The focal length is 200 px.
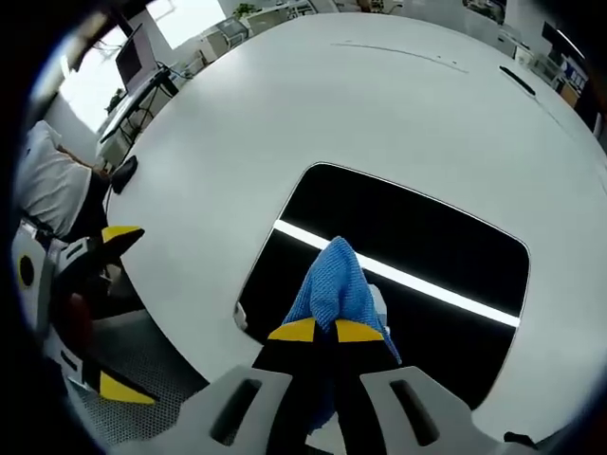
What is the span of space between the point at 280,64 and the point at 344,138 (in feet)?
0.89

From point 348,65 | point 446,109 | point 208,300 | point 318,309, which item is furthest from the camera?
point 348,65

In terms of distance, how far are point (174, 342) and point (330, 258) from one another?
19.4 centimetres

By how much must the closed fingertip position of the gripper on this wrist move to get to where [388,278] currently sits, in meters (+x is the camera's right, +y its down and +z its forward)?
(0.041, -0.021, 0.004)

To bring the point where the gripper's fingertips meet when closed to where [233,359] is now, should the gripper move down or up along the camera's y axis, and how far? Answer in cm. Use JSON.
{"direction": "down", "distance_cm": 5.7}

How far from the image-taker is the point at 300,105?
8.62 inches

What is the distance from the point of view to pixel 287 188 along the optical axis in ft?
0.58

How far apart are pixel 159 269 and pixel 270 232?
156 mm

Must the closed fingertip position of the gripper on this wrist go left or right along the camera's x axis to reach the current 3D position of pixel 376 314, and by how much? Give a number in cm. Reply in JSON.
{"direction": "right", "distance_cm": 2.5}

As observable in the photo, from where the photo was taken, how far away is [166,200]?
21.7 cm

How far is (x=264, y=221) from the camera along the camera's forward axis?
171 mm

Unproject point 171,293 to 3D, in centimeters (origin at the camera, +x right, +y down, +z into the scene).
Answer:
(-15.5, 7.0, 16.8)

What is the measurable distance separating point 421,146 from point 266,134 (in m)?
0.17

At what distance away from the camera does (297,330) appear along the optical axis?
0.09m

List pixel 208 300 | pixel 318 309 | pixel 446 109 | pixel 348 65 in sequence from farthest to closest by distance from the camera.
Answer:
pixel 348 65 → pixel 446 109 → pixel 208 300 → pixel 318 309

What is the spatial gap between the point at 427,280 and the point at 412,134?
0.479 feet

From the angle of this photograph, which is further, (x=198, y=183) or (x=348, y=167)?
(x=198, y=183)

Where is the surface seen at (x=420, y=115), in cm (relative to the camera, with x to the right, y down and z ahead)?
(12.5, -13.4, 18.1)

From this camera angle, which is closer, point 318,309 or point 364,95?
point 318,309

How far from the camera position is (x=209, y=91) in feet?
1.06

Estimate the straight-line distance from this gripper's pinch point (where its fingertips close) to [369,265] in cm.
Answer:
4.2

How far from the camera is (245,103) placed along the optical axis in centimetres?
25.1

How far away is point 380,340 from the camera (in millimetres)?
78

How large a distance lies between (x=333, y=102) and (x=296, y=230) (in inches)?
6.70

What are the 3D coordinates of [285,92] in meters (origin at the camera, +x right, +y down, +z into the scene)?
(-0.042, -0.200, 0.239)

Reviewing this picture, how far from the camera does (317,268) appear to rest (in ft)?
0.36
